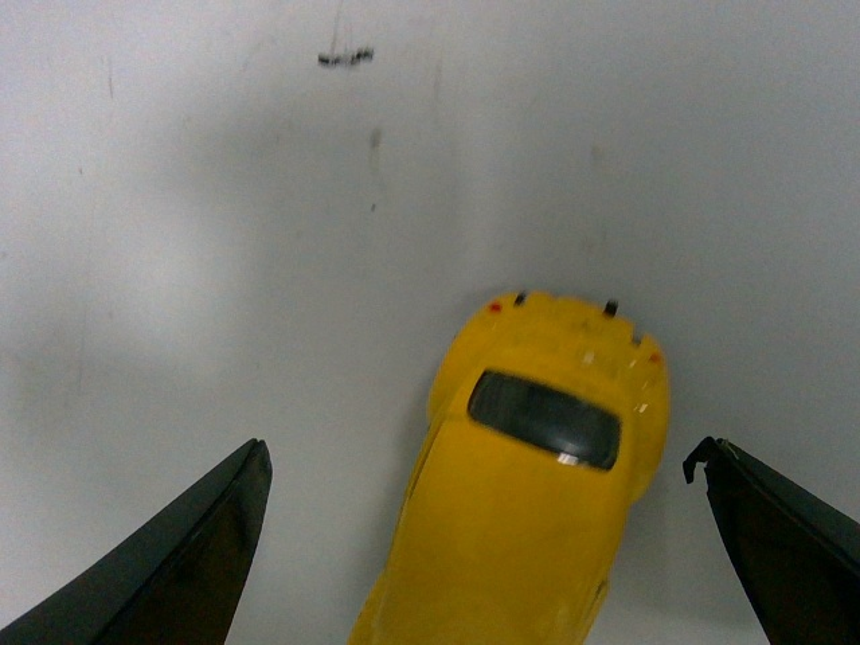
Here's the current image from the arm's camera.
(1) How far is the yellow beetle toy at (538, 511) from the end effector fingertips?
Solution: approximately 0.021 m
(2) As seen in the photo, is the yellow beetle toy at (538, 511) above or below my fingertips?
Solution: below
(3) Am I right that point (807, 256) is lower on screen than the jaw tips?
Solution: no
